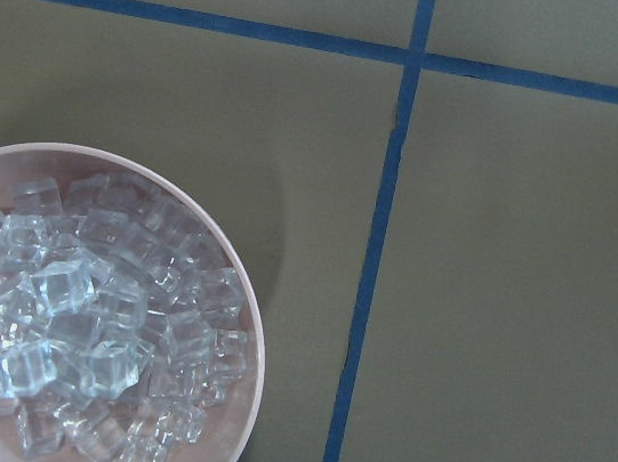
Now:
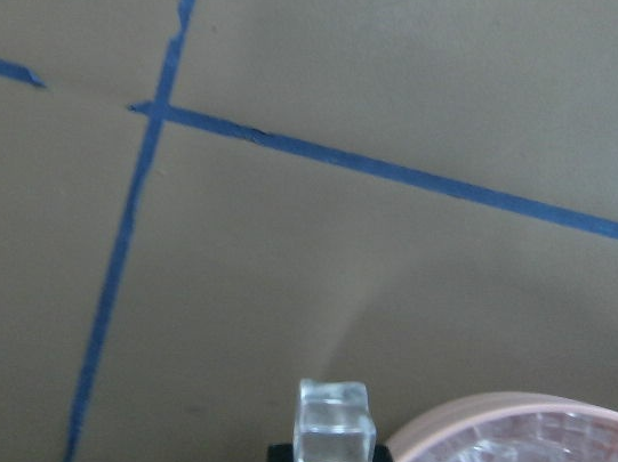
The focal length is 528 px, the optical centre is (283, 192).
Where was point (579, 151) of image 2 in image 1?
out of view
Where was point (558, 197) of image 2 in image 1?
out of view
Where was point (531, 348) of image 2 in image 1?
[154, 143]
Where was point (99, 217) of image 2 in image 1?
out of view
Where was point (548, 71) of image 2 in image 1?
out of view
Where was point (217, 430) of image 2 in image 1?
out of view
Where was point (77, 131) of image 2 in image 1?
out of view
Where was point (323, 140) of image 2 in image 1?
out of view
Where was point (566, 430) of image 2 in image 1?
[125, 193]
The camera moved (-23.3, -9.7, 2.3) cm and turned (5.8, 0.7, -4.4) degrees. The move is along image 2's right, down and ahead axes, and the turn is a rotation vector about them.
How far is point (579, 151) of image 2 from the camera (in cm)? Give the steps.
Same point in image 1: out of view, so can't triangulate
Depth ~ 31.8 cm
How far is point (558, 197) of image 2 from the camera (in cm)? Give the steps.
Same point in image 1: out of view, so can't triangulate
Depth ~ 31.8 cm
